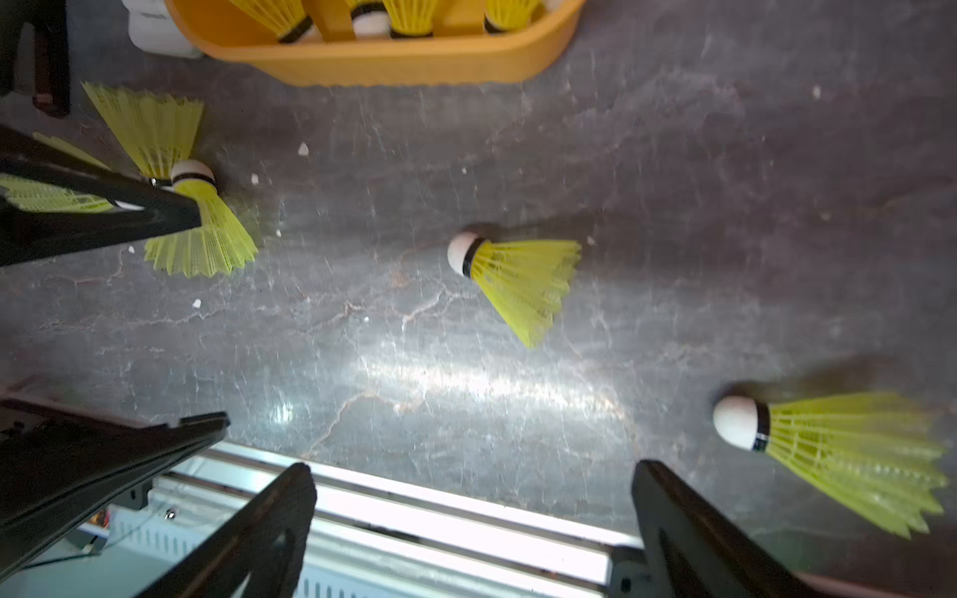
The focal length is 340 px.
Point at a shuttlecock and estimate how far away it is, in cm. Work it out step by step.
Pixel: (852, 441)
Opposite edges: (814, 486), (865, 393)
Apparent size = √((865 − 814)² + (486 − 393)²) = 106 px
Real size ≈ 5.3 cm
Depth = focal length × real size ÷ apparent size = 340 × 5.3 ÷ 106 = 17.0 cm
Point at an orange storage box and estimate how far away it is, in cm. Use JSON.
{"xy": [460, 57], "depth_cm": 17.2}
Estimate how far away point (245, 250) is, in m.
0.26
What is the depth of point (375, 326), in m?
0.26
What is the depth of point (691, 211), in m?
0.21
